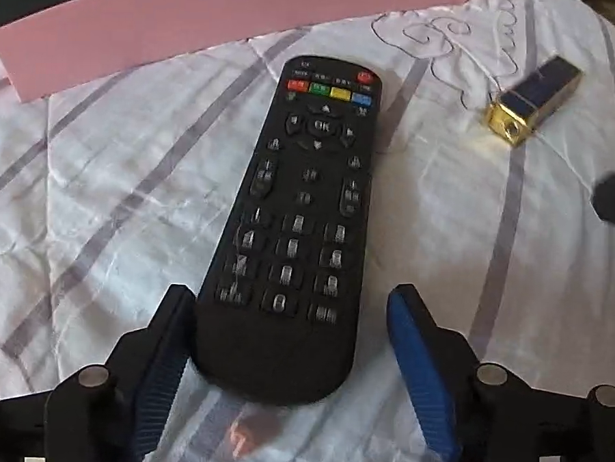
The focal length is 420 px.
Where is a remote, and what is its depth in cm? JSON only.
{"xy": [291, 241], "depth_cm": 12.0}
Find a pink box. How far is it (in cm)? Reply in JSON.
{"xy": [229, 8], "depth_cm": 19.4}
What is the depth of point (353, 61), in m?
0.198
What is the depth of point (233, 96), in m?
0.180
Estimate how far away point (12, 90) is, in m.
0.186
